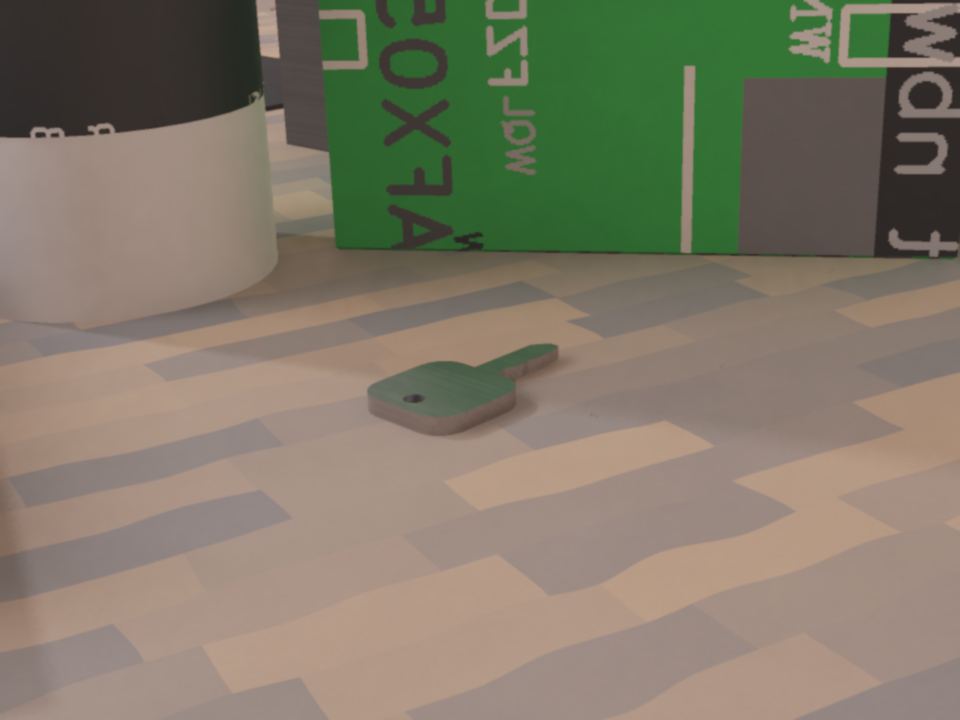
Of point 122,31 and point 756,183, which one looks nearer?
point 122,31

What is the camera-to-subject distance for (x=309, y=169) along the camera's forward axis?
43.2 centimetres

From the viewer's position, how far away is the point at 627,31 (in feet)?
1.058

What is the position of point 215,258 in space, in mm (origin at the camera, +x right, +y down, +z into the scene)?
(-58, -22, 317)

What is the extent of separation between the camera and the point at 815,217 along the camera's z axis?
0.331 meters

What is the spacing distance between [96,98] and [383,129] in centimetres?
7.2

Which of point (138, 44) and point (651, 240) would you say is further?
point (651, 240)

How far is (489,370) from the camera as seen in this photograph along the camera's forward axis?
0.266 m

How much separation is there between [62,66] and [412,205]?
0.090 meters

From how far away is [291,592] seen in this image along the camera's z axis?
0.199 m

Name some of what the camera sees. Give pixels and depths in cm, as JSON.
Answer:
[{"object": "key", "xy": [455, 391], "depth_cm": 25.6}]

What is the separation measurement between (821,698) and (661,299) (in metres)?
0.148

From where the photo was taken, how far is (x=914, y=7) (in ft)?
1.020

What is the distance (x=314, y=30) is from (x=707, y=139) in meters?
0.160

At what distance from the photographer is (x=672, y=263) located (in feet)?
1.096

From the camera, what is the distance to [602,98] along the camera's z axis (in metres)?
0.329

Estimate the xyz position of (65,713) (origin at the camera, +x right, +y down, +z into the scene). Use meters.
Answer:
(-0.050, 0.043, 0.174)

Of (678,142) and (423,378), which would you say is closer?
(423,378)
